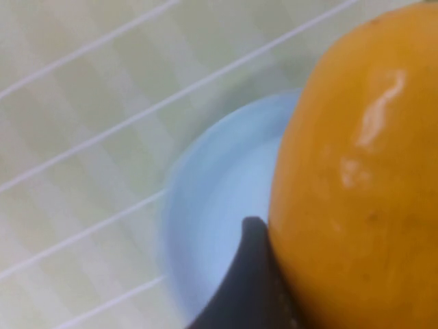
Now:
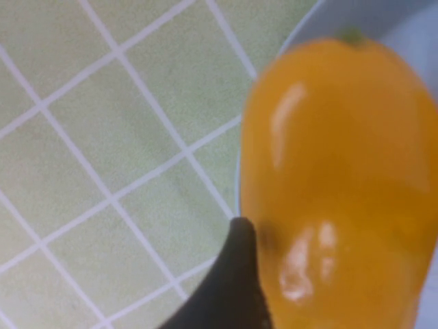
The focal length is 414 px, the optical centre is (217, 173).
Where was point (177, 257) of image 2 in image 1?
[133, 272]
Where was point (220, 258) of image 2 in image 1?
on the gripper
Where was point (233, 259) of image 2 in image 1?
on the gripper
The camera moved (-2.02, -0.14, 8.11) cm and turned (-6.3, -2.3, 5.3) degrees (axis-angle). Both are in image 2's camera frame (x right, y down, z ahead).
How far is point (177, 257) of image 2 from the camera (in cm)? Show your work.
Match in image 1: (133, 272)
Lens distortion: small
With the camera's turn undone = (133, 272) rotated by (6.3, 2.3, -5.3) degrees = (159, 231)
Shift in y = 231 - 257 = -26 px
Pixels from centre = 231 - 173 = 58 px
Depth = (focal length * move down - pixels from centre * move ahead) / shift = (414 * (-0.14) - 58 * 8.11) / (-26) = (-57.96 - 470.38) / (-26) = -528.34 / (-26) = 20.3 cm
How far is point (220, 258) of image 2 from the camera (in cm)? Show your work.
Match in image 1: it moves with the camera, so can't triangulate
Depth ~ 9.4 cm
